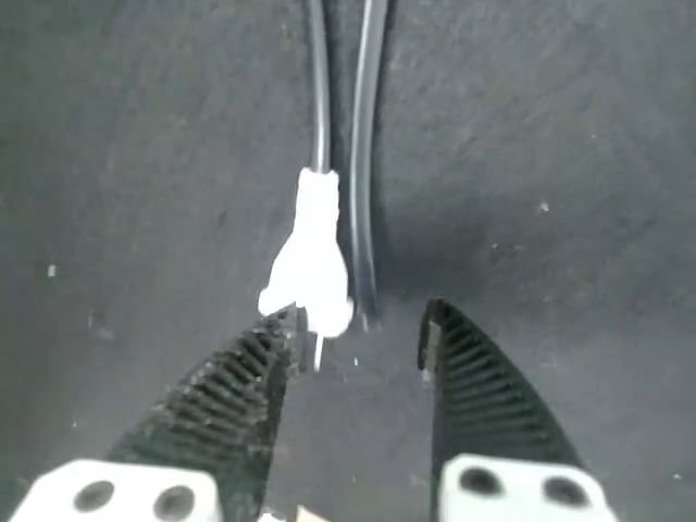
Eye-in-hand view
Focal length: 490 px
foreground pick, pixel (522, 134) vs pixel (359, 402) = pixel (522, 134)
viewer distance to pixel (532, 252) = 13.2 centimeters
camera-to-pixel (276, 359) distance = 10.9 centimeters
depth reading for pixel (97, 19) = 10.4 centimeters
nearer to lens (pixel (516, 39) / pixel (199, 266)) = pixel (516, 39)
